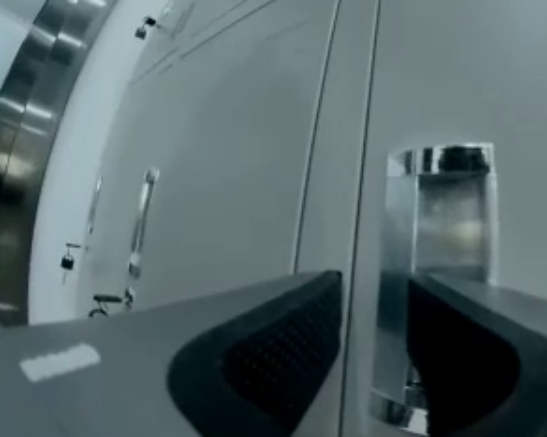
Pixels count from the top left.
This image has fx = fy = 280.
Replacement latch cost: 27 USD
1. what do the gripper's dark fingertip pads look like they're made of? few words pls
Black textured rubber
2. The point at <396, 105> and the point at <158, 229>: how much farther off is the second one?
15.9 centimeters
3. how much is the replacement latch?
The replacement latch costs 27 USD.
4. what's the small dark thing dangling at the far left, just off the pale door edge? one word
Padlock
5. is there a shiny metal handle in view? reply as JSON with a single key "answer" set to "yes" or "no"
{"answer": "yes"}
